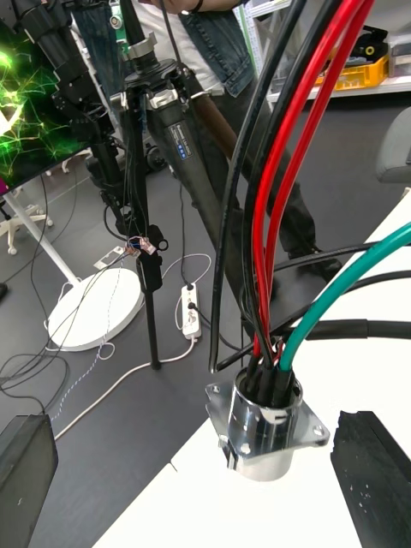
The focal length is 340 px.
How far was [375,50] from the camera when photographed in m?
2.189

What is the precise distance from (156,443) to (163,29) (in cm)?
119.7

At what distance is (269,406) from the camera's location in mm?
217

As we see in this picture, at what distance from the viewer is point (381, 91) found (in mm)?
2256

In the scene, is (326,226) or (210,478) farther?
(326,226)

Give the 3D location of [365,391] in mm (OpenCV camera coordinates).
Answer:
(158, 116, 325)

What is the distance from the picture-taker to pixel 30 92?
142.3 cm

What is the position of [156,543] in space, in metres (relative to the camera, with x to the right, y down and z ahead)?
(-0.041, 0.239, 0.292)

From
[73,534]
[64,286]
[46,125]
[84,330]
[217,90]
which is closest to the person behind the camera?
[217,90]

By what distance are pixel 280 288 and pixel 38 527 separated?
122.5 centimetres

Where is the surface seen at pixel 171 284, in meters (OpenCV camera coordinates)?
(-0.168, 0.065, 1.832)

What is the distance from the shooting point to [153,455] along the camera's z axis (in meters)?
1.141

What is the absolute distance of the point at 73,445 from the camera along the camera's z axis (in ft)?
4.188

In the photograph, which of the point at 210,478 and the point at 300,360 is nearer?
the point at 210,478

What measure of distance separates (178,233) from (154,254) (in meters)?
1.523

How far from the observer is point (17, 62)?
1358mm

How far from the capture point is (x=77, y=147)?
5.390ft

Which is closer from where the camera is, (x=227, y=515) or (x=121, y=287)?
(x=227, y=515)

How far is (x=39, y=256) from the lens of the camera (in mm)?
2648

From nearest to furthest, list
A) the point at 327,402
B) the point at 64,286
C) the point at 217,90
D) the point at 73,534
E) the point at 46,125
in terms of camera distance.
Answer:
the point at 327,402 < the point at 217,90 < the point at 73,534 < the point at 46,125 < the point at 64,286

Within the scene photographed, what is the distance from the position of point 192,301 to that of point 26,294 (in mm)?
1317

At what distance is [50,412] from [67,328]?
44.2 centimetres

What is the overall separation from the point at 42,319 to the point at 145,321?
73.3 cm
